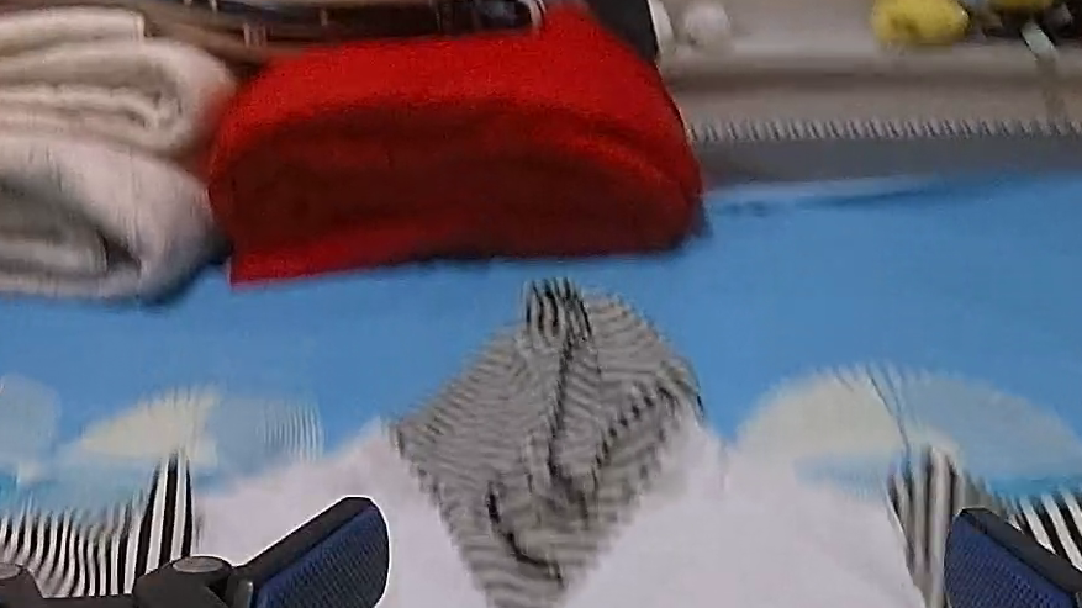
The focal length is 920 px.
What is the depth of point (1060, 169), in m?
1.27
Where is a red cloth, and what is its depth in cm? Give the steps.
Pixel: (536, 144)
Endpoints: (444, 38), (460, 256)
Apparent size = √((460 − 444)² + (256 − 38)²) = 219 px
Real size ≈ 25.0 cm
Distance from the camera = focal length × real size / apparent size = 920 × 25.0 / 219 = 105.0 cm
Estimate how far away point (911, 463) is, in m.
0.65
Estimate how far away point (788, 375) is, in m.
0.78
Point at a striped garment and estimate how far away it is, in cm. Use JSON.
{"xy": [542, 445], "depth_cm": 64.9}
